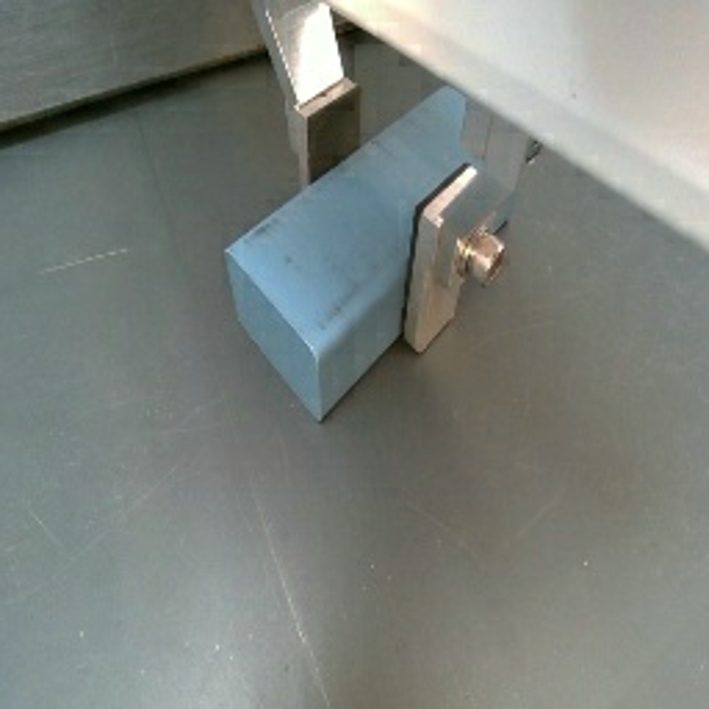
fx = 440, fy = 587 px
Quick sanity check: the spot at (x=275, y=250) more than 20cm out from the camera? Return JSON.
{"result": false}
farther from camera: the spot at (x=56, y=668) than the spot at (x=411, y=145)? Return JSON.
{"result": false}
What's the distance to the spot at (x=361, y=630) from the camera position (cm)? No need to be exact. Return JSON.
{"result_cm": 10}
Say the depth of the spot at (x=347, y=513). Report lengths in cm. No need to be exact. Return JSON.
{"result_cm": 12}
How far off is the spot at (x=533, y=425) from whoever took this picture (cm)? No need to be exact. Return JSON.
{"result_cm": 13}
